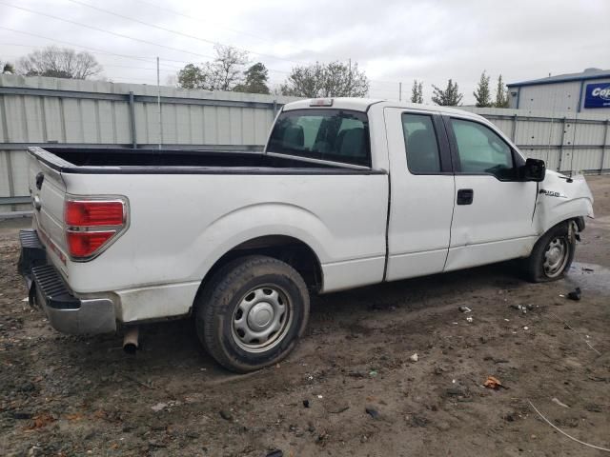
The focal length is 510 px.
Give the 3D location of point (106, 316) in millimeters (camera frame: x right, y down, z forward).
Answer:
(-1165, 517, 3004)

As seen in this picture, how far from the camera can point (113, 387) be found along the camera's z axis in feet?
11.2

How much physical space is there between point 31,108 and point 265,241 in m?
7.30

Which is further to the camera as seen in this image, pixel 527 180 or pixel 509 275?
pixel 509 275

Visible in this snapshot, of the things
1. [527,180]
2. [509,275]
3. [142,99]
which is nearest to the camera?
[527,180]

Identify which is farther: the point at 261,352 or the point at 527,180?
the point at 527,180

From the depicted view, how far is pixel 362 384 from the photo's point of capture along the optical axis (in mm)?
3555

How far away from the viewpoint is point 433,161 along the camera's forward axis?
4.54 metres

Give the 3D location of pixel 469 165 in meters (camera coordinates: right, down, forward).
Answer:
(1.55, -0.60, 4.84)

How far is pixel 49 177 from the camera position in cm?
333

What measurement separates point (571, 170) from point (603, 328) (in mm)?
16060

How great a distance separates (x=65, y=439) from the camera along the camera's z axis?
2818 mm

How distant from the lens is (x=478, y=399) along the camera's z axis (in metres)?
3.39

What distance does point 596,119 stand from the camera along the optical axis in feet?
64.5

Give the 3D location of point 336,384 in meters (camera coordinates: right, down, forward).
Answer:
(0.22, 1.08, 3.54)

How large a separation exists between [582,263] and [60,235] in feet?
21.9

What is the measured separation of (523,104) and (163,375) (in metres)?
42.7

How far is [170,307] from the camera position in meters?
3.25

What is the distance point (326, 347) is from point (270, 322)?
2.21 ft

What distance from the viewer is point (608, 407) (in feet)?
10.8

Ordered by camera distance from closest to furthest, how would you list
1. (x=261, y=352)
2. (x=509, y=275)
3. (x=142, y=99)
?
(x=261, y=352), (x=509, y=275), (x=142, y=99)

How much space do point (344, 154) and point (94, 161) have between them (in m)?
2.25

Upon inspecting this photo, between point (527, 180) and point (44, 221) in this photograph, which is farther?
point (527, 180)
